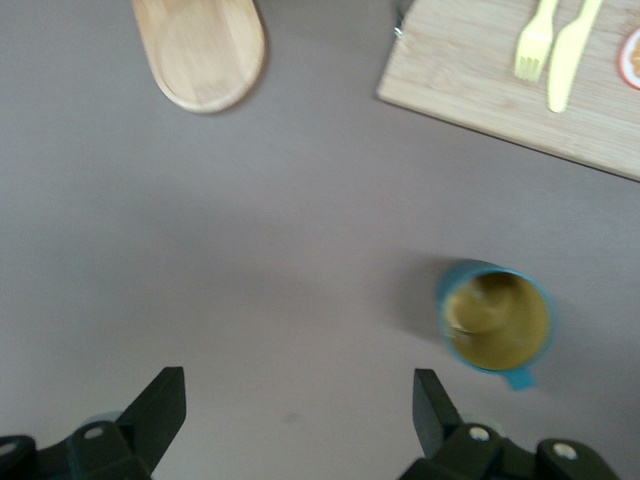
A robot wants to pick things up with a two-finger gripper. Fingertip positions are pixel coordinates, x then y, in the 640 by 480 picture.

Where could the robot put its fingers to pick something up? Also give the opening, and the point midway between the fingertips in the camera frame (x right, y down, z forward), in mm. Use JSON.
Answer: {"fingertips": [[442, 272], [470, 373]], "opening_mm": 89, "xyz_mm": [114, 67, 329]}

